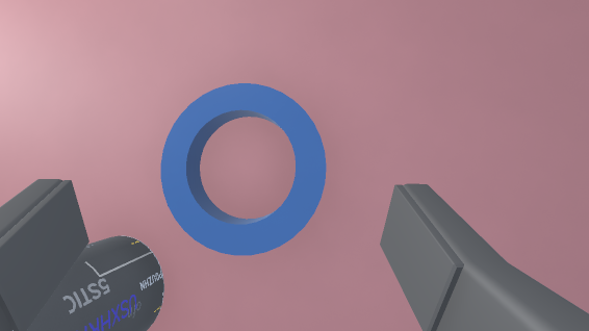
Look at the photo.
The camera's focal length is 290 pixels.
Give the vertical distance between the gripper's pointing direction and the can in the hand-mounted camera view. Answer: 3.3 inches down in the tool frame.
Tell me which way, left or right, the TCP should go for the roll of tape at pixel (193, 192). Answer: Going by the photo, left.
Are the gripper and point (394, 88) aligned to within 2 inches? True or false? Answer: false
L/R offset to the can from the tips? Answer: I'd say 3.1 inches left.
How far is the can in front of your fingers, counting only the gripper's forward direction? Answer: 0.9 inches more.
